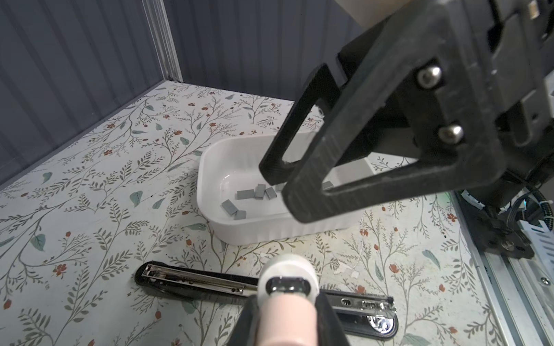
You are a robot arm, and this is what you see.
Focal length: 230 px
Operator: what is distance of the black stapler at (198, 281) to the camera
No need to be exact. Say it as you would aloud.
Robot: Twenty-five centimetres.
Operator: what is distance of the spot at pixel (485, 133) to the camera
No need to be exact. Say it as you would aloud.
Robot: Eight centimetres.
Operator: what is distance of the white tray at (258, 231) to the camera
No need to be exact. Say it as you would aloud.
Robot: Twenty-eight centimetres.
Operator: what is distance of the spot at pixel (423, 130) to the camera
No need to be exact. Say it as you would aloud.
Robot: Nine centimetres.
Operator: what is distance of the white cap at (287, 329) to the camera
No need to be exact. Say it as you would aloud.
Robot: Seven centimetres.
